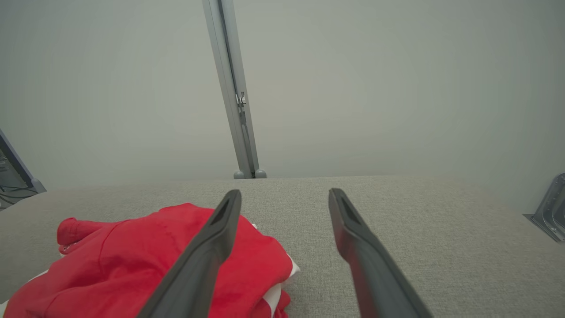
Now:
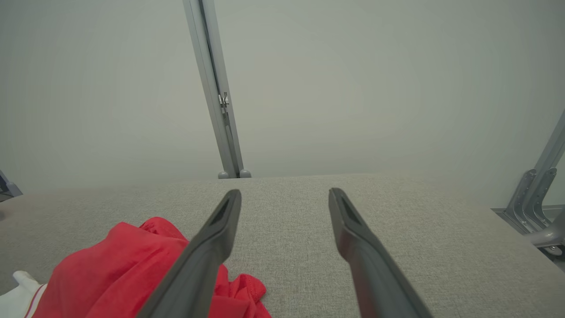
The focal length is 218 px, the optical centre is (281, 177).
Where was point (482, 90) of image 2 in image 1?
[511, 89]
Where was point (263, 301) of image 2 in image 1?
[286, 309]
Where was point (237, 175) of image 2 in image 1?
[253, 175]
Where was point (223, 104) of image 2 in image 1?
[240, 104]
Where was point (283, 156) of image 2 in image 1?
[299, 156]
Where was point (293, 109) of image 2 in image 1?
[311, 109]
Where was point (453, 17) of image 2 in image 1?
[482, 12]
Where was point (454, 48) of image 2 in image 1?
[483, 44]
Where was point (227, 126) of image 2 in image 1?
[243, 126]
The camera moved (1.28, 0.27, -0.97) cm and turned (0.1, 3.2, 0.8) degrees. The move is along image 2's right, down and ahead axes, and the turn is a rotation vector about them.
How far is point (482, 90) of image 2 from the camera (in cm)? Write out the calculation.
Same point in image 1: (511, 89)
Lens distortion: too large to triangulate
Depth by eye ≈ 57.9 cm
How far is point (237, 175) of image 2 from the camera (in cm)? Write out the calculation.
Same point in image 1: (253, 175)
Lens distortion: small
With the camera's turn undone = (253, 175) rotated by (-0.1, -3.2, -0.8) degrees = (240, 176)
Shift in x = 240 − 237 = 3 px, too small to triangulate
Depth by eye ≈ 80.9 cm
